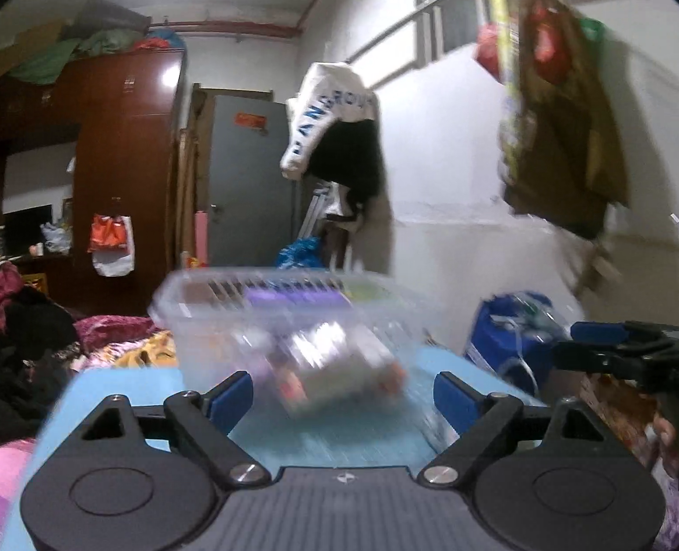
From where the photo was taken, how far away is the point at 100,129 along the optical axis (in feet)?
5.76

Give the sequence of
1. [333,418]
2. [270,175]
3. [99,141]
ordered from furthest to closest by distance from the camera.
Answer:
1. [270,175]
2. [99,141]
3. [333,418]

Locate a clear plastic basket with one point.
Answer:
[281,324]

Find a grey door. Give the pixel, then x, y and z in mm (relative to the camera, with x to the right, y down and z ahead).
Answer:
[250, 183], at (-745, -780, 2626)

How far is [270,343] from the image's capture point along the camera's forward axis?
0.27 m

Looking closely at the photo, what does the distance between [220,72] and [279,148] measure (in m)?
1.02

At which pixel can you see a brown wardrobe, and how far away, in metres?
(122, 166), 1.901 metres

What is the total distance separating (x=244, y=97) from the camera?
8.543 feet

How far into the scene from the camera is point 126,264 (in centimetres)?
197.6

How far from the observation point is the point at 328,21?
2.02m

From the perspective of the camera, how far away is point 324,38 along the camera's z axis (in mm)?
2078

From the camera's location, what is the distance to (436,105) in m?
1.11

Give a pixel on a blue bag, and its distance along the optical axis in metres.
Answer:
(514,337), 0.692 metres

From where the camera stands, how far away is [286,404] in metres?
0.29

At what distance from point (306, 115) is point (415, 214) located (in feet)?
1.99

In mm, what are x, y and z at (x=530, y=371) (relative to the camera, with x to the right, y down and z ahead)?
(407, 198, 591)

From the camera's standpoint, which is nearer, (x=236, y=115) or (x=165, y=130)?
(x=165, y=130)

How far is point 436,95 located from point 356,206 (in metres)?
0.65

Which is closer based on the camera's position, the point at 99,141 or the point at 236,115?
the point at 99,141

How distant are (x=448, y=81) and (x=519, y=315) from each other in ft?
2.90

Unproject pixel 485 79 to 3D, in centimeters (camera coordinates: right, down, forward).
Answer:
(47.8, -66.4, 86.9)
